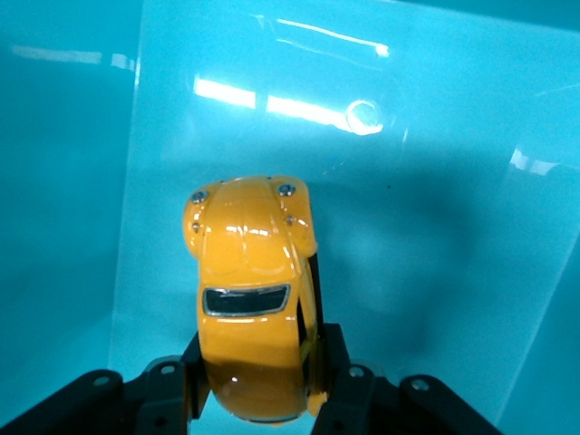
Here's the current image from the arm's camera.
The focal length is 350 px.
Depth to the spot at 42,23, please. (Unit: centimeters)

12.4

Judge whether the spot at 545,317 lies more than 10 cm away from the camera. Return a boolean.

true

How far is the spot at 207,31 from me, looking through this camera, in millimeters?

168

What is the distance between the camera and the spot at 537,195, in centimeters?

16.6

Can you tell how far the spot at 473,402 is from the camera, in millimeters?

194

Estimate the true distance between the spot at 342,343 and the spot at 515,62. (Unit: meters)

0.144

